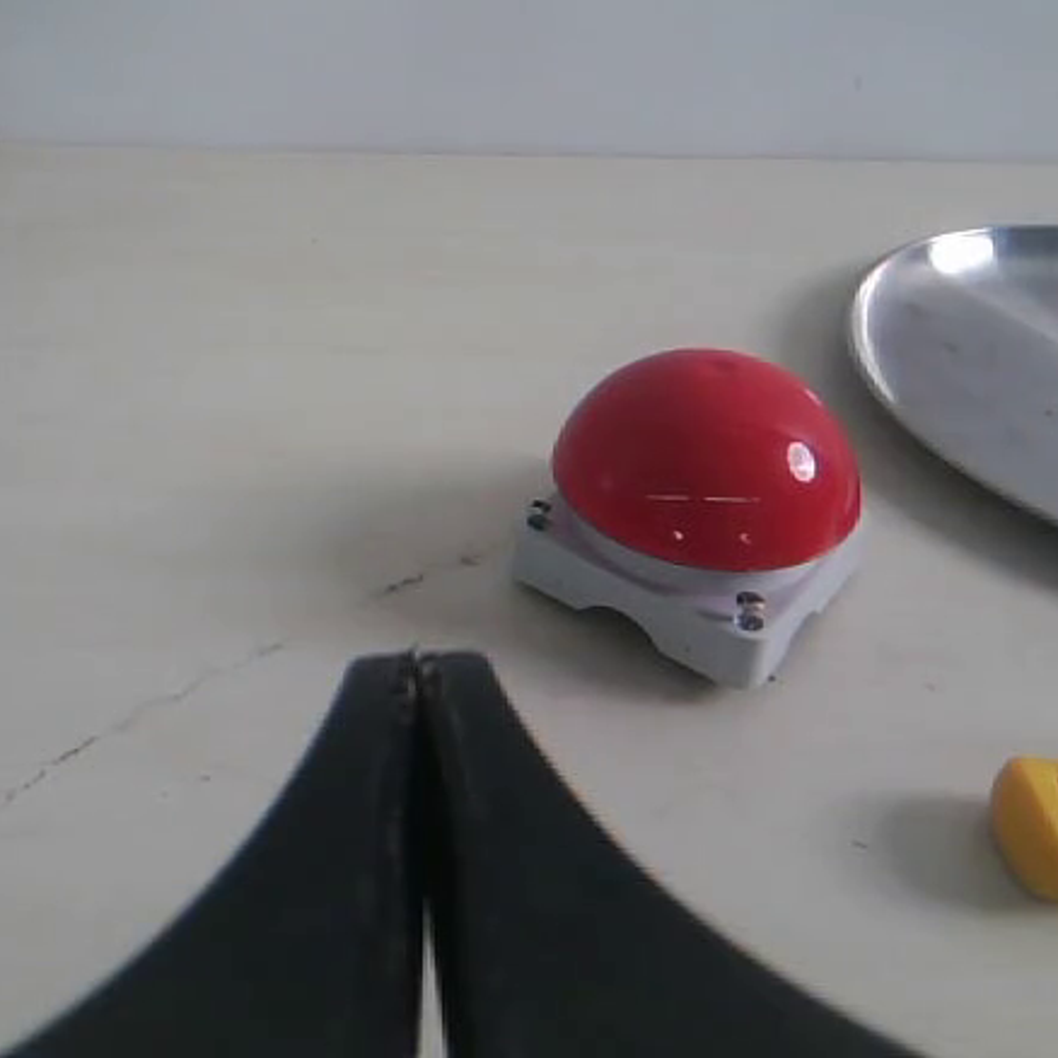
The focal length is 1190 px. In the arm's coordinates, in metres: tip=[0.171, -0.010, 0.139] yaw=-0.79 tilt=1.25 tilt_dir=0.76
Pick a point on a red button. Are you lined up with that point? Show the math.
Red button: at (706, 462)
Where the gripper would land if lowered vertically: below the picture
Offset right in the picture ~ 0.087 m
Offset up in the picture ~ 0.167 m
Picture right, in the arm's axes = (cos(yaw), sin(yaw)) = (cos(-0.79), sin(-0.79)) = (0.704, -0.710)
Picture up, in the arm's axes = (-sin(yaw), cos(yaw)) = (0.710, 0.704)
Move = offset right * picture right + offset up * picture up = 0.087 * (0.704, -0.710) + 0.167 * (0.710, 0.704) = (0.180, 0.056) m
Goal = tip + move = (0.171, -0.010) + (0.180, 0.056) = (0.351, 0.046) m
Length of the move = sqrt(0.180**2 + 0.056**2) = 0.189 m
Lined up (within 0.02 m)? 0.189 >= 0.02, so no
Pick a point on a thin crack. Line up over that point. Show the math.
Thin crack: at (119, 725)
Where the gripper would land if lowered vertically: below the picture
Offset right in the picture ~ -0.070 m
Offset up in the picture ~ 0.140 m
Picture right, in the arm's axes = (cos(yaw), sin(yaw)) = (cos(-0.79), sin(-0.79)) = (0.704, -0.710)
Picture up, in the arm's axes = (-sin(yaw), cos(yaw)) = (0.710, 0.704)
Move = offset right * picture right + offset up * picture up = -0.070 * (0.704, -0.710) + 0.140 * (0.710, 0.704) = (0.050, 0.148) m
Goal = tip + move = (0.171, -0.010) + (0.050, 0.148) = (0.221, 0.138) m
Length of the move = sqrt(0.050**2 + 0.148**2) = 0.156 m
Lined up to begin with (within 0.02 m)? 0.156 >= 0.02, so no
